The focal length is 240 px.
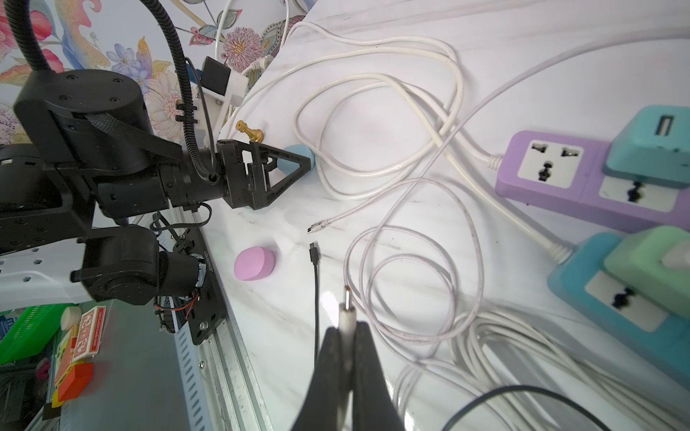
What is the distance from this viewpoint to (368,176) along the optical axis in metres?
0.304

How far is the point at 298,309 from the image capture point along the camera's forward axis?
0.985 feet

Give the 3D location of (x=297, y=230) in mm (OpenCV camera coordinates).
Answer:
(-55, 30, 340)

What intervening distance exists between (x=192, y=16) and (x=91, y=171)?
0.414 metres

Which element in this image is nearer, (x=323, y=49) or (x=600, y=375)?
(x=600, y=375)

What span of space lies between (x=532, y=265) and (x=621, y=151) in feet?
0.307

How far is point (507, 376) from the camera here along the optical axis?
0.186 meters

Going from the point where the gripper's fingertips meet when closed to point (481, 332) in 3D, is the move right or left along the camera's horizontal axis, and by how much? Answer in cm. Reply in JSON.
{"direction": "right", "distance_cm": 11.8}

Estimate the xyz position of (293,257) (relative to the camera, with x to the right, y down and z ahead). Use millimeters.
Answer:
(-59, 64, 328)

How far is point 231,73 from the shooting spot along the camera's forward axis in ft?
0.837

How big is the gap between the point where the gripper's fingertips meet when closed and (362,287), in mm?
161

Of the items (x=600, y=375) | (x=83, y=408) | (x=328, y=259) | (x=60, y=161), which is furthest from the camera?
(x=83, y=408)

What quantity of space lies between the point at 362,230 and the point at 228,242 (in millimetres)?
246

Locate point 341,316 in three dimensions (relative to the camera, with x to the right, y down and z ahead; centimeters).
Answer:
(0.2, 3.7, 8.7)

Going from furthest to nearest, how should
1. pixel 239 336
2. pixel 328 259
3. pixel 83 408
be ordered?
1. pixel 83 408
2. pixel 239 336
3. pixel 328 259

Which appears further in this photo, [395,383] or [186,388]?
[186,388]

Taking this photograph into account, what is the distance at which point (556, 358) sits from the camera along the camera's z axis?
0.563 feet

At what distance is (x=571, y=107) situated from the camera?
220 millimetres

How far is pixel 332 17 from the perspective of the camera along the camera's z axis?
0.454m

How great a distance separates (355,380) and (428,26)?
0.401 meters

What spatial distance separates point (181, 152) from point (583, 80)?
1.250 ft

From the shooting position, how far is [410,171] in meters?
0.279

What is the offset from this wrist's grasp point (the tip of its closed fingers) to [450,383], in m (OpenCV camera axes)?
(0.093, 0.084, 0.102)

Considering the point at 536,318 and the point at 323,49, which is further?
the point at 323,49

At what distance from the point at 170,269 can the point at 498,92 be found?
0.476m

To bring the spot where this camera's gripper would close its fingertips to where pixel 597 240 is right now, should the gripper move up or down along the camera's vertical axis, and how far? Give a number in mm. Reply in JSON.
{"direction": "up", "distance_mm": 29}

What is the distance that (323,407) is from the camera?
0.198ft
